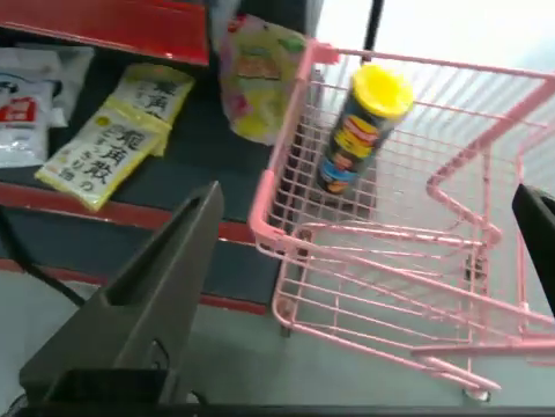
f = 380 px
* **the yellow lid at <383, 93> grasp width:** 66 mm
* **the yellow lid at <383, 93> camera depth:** 394 mm
